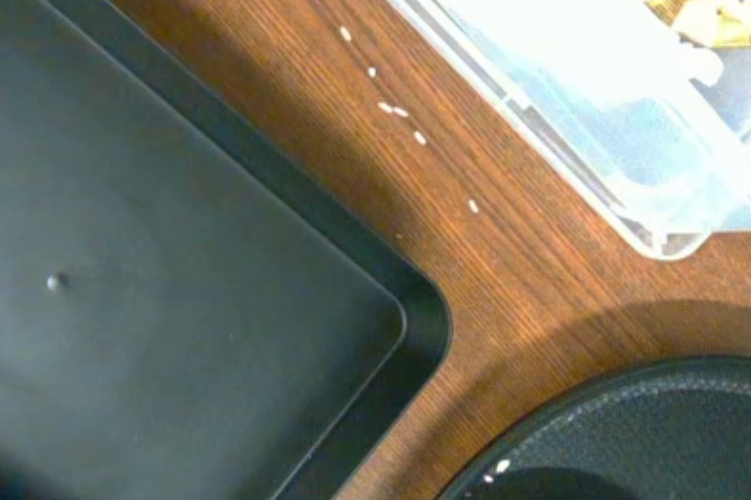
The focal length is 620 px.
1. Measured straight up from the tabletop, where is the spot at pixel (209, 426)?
Around 0.0 centimetres
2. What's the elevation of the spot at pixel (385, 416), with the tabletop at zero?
Around 1.9 centimetres
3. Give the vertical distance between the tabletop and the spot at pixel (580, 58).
Around 2.7 centimetres
